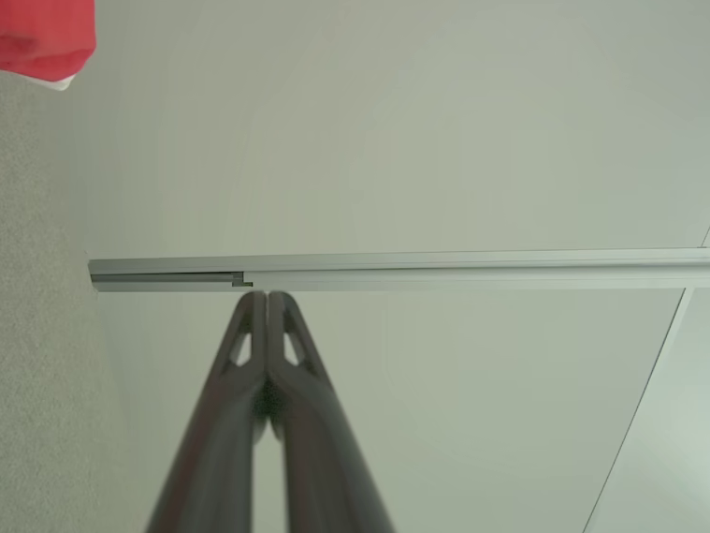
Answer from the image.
### I'm wondering how far pixel x=568, y=238 is from pixel x=544, y=106. In cm, please.
19.0

### Looking at this photo, what's the depth of pixel x=544, y=106 (cm)?
66.7

### Which one's nearer, pixel x=703, y=471 or pixel x=549, y=73?
pixel x=549, y=73

### Not the pixel distance, the real one: how far is pixel x=703, y=471 from pixel x=549, y=73 (cm)?
80.2

### Does pixel x=535, y=323 fall at a range of less than 100 cm from the camera? Return a boolean.
True

